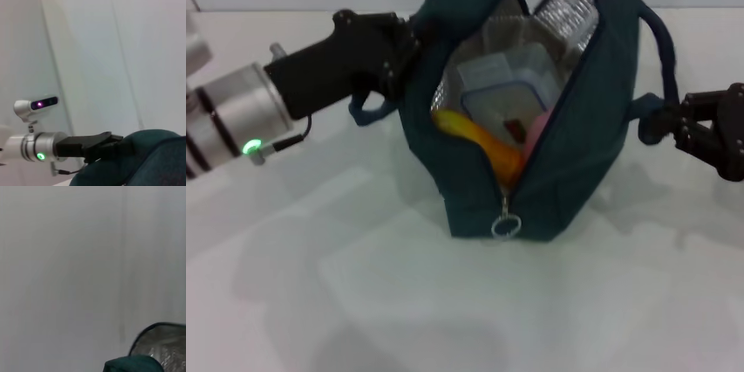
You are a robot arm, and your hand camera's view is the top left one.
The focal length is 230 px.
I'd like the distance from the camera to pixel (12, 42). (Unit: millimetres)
I'd say 1421 millimetres.
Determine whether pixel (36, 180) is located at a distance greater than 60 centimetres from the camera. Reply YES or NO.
YES
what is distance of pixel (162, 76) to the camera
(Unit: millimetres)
About 640 millimetres.
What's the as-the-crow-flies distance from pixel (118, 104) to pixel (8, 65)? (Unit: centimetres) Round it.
That's roughly 82 centimetres.
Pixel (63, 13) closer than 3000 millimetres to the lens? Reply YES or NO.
YES
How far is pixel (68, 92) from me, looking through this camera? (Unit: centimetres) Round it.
Around 141 centimetres.
